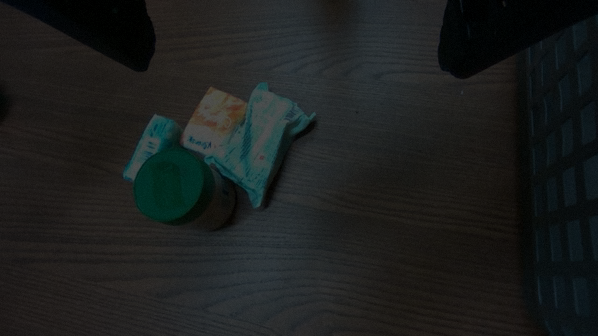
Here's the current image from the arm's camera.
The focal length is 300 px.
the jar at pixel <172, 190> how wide about 2.4 inches
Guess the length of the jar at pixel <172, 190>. about 3.8 inches
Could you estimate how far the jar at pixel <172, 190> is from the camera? about 10.1 inches
